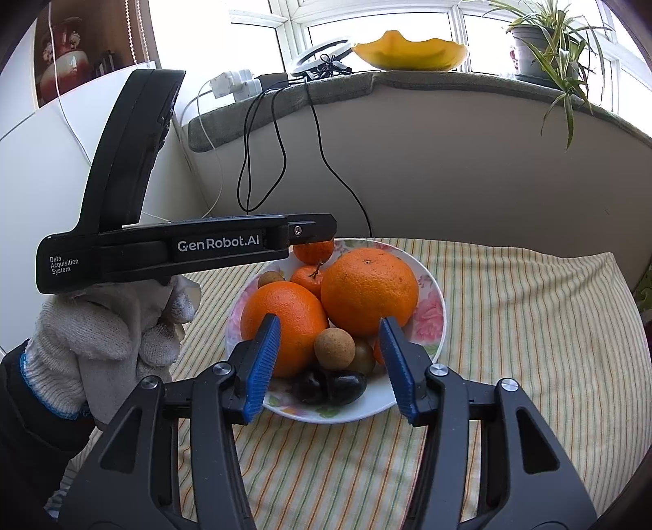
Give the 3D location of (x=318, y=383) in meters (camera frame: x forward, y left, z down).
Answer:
(0.139, 0.005, 0.076)

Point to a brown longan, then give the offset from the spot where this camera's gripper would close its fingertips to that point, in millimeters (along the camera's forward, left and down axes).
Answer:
[334,348], offset (10, -3, 16)

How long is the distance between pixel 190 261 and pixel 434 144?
0.36 meters

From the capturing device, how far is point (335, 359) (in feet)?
0.46

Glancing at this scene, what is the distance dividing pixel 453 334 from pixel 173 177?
0.62 meters

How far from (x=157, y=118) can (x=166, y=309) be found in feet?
0.30

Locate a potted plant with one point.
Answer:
(549, 36)

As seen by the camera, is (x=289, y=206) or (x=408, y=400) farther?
(x=289, y=206)

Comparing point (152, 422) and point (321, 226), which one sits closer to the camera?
point (152, 422)

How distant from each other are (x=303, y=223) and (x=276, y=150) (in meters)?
0.33

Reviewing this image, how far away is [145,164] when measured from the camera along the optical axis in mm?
78

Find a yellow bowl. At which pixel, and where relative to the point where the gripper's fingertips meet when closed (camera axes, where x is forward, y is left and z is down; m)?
(409, 51), offset (0.114, -0.112, -0.322)

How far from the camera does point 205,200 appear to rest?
58.0cm

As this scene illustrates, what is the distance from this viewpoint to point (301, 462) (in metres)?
0.13

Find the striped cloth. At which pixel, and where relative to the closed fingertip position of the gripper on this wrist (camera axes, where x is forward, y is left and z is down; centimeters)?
(529, 347), offset (2.2, -17.0, 3.9)

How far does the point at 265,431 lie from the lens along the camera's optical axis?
0.15m

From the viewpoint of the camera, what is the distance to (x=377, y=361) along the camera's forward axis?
15.9cm

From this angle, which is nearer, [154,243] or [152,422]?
[152,422]

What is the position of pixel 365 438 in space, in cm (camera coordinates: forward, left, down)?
(13.8, -2.6, 12.3)

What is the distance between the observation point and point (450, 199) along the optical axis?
37.2 cm

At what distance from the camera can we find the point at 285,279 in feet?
0.81
